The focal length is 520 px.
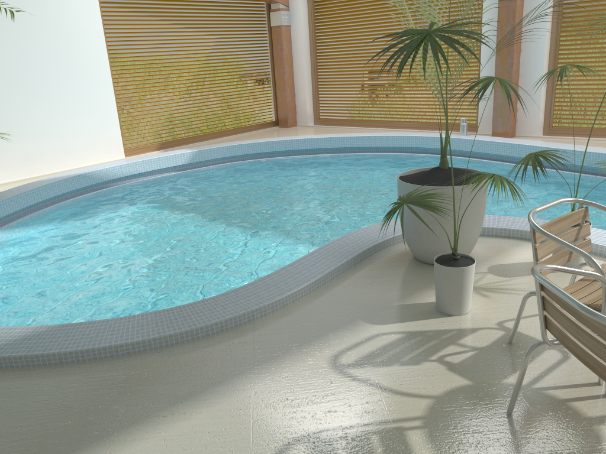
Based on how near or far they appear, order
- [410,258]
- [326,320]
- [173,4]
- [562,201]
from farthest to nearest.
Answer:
[173,4] → [410,258] → [326,320] → [562,201]

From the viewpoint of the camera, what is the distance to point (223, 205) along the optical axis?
6942 mm

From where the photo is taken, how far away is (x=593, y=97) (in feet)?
28.0

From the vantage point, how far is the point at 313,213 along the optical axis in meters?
6.35

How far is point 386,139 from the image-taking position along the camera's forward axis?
9.57 metres

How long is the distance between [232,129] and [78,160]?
142 inches

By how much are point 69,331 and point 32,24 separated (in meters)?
6.47

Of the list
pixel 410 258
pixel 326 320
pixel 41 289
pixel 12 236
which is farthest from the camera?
pixel 12 236

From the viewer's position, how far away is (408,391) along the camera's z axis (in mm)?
2527

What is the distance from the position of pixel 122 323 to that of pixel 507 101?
7.56 meters

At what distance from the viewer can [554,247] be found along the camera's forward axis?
108 inches

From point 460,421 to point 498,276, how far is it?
164cm

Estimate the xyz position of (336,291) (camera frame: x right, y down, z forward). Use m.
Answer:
(0.23, 0.45, 3.63)

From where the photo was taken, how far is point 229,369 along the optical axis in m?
2.81

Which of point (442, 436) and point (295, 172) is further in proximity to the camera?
point (295, 172)

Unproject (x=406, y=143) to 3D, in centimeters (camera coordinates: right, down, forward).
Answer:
(187, -151, 943)

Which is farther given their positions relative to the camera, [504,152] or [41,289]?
[504,152]

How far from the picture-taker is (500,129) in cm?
888

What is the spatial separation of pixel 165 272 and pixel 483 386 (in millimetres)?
3177

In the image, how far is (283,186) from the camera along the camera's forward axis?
774cm

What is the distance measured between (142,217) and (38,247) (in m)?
1.29

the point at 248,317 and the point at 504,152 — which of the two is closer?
the point at 248,317

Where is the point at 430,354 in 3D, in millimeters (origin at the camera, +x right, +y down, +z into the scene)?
(684, 687, 2815)
